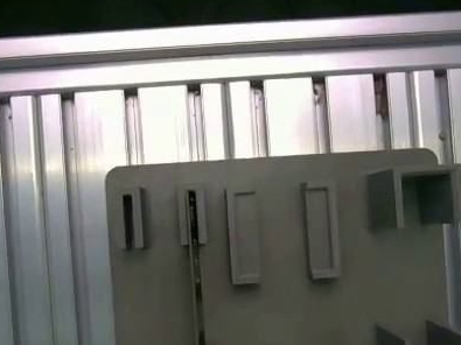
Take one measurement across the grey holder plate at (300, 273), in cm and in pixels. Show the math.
True span ≈ 20.5 cm
Opposite edges: (116, 331), (447, 311)
Apparent span = √((447 − 116)² + (331 − 311)²) = 332 px
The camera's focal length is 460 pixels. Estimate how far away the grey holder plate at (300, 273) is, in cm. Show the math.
Distance = focal length × true span / apparent span = 460 × 20.5 / 332 = 28.4 cm
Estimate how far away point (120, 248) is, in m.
0.283
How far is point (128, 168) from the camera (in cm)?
28.2
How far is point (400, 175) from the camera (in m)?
0.248
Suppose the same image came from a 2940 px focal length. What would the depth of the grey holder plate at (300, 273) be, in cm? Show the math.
Distance = focal length × true span / apparent span = 2940 × 20.5 / 332 = 181.5 cm
